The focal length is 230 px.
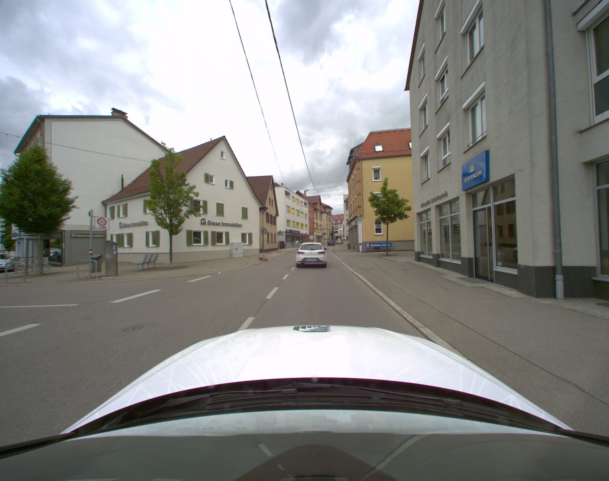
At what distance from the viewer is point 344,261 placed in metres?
16.3

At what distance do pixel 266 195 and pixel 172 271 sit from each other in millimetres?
20273

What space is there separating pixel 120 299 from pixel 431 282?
9276mm

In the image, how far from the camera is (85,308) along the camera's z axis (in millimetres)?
5511

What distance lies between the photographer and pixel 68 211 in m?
13.3

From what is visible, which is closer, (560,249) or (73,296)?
(560,249)

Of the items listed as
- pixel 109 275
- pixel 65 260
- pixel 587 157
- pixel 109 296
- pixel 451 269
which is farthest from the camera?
pixel 65 260

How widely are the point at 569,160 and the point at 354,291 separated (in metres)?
5.92

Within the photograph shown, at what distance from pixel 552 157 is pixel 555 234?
172 centimetres

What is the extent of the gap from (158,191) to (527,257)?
1698 cm

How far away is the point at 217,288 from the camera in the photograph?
24.7ft

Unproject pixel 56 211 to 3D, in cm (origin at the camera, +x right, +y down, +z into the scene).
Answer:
(-1356, -150, 1226)

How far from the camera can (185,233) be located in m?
17.2

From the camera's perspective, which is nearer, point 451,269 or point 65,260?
point 451,269

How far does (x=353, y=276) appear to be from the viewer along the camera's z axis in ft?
31.7

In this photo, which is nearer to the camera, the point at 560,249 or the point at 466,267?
the point at 560,249

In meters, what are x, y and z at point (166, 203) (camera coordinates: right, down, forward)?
(-8.53, -2.13, 13.64)

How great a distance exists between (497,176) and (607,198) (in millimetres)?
2072

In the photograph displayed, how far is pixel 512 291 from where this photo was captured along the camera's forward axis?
5802 mm

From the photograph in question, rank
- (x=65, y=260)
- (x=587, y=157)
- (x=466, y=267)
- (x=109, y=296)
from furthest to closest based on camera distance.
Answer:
(x=65, y=260) → (x=466, y=267) → (x=109, y=296) → (x=587, y=157)

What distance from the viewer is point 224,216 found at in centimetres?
2038

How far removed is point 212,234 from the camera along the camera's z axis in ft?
63.0

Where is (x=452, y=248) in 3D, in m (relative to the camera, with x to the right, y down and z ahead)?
(6.14, 0.38, 9.70)
